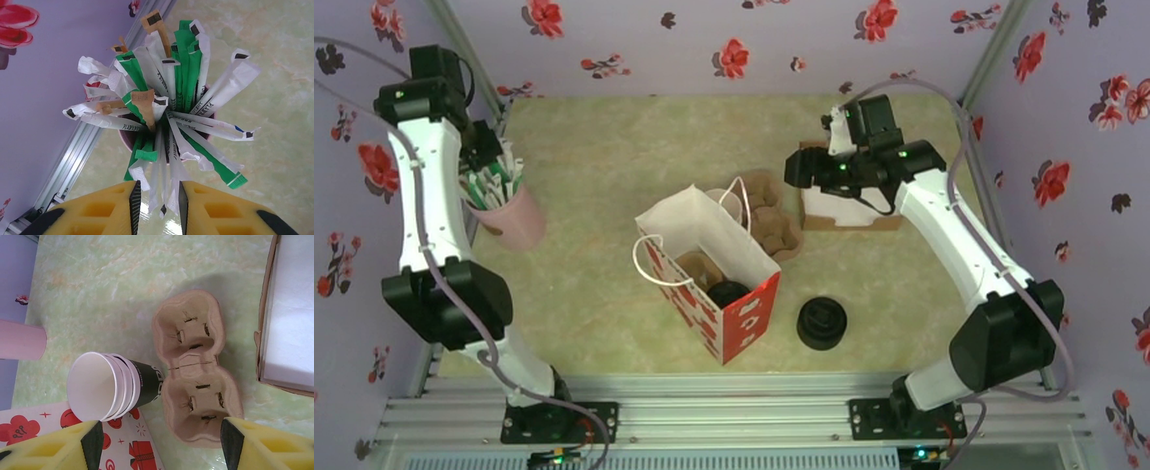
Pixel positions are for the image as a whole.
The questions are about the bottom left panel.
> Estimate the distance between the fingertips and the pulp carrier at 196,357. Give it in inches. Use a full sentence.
The gap from the gripper tips to the pulp carrier at 196,357 is around 6.9 inches.
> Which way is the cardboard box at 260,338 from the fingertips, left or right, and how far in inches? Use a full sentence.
Measured left/right from the fingertips, the cardboard box at 260,338 sits 4.9 inches right.
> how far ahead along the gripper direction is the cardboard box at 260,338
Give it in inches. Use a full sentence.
The fingertips would come level with the cardboard box at 260,338 after a forward move of 5.9 inches.
